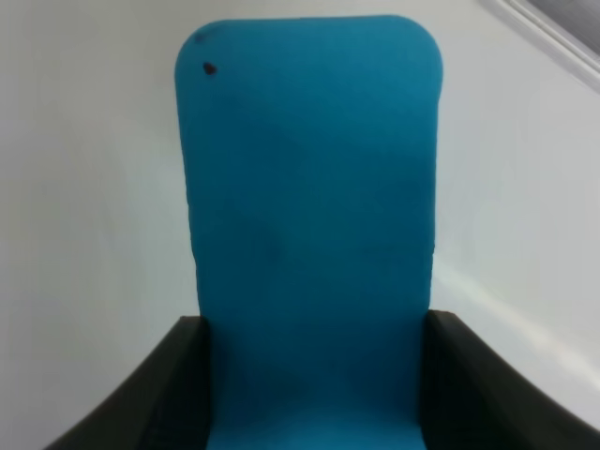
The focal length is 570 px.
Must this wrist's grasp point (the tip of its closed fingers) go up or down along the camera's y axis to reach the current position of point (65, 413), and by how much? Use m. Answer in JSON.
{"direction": "down", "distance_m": 0.069}

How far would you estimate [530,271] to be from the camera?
1.022 feet

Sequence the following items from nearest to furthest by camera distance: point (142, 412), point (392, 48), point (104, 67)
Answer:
1. point (142, 412)
2. point (392, 48)
3. point (104, 67)

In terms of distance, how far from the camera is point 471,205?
12.09 inches

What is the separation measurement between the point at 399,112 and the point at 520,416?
0.183 feet

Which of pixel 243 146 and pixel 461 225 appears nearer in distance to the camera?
pixel 243 146

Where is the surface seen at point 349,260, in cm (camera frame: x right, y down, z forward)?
(0.9, 0.7, 11.2)

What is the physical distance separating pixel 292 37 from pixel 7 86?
0.818ft

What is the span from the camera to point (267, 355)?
0.116 meters

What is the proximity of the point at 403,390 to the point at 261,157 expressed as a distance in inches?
2.17

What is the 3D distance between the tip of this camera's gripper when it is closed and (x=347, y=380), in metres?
0.008

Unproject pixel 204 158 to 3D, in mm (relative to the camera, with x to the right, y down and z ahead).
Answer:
(-18, -13, 107)

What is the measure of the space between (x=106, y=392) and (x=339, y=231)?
0.783 feet

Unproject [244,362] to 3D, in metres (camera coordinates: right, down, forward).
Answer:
(-0.012, 0.028, 0.115)

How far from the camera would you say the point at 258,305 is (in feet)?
0.372

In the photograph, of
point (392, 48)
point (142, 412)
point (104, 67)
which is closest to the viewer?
point (142, 412)

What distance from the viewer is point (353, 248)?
0.367ft

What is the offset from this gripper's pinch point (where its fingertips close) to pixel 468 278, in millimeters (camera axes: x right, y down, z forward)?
(87, -1, 189)

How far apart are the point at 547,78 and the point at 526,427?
271mm

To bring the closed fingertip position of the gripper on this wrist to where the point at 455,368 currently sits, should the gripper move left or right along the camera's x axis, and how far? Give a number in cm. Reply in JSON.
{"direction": "right", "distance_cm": 2.4}

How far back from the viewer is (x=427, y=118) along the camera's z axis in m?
0.108

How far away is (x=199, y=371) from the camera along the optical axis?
0.106m

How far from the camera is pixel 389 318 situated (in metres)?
0.114

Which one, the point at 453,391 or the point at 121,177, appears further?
the point at 121,177

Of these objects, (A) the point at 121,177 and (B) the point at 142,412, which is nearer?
(B) the point at 142,412

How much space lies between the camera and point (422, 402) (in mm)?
119

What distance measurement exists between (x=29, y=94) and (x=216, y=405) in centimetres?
24.4
